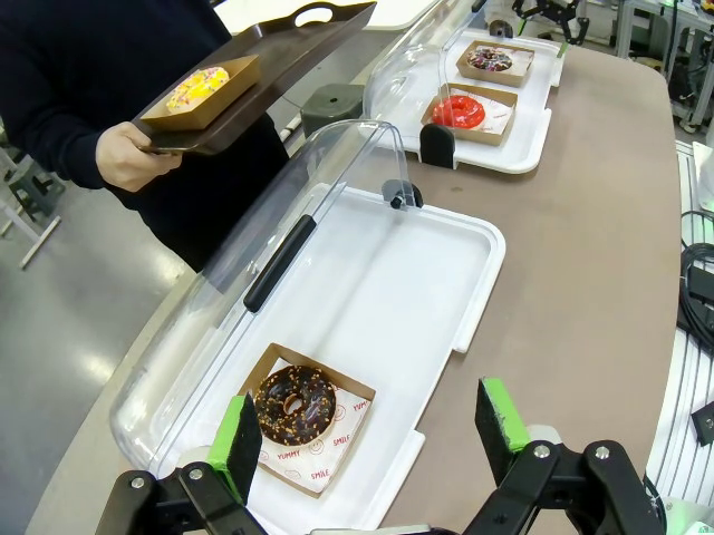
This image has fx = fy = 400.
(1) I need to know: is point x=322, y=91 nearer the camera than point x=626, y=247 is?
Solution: No.
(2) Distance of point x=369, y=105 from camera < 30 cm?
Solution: No.
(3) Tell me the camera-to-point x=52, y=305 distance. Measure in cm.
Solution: About 196 cm.
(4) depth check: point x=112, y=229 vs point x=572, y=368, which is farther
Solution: Point x=112, y=229.
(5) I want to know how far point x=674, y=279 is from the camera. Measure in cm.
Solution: About 43 cm.
